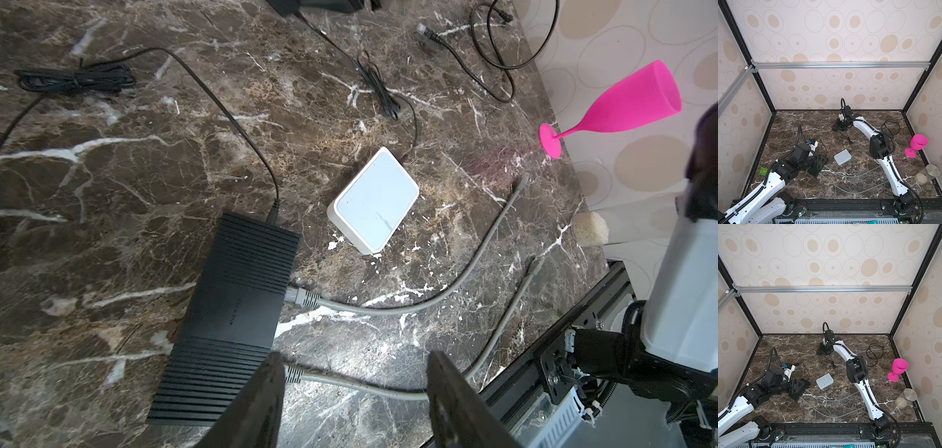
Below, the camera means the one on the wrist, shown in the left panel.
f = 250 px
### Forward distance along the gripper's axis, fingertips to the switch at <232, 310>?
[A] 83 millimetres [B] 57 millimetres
A

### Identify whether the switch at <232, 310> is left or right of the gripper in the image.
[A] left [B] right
A

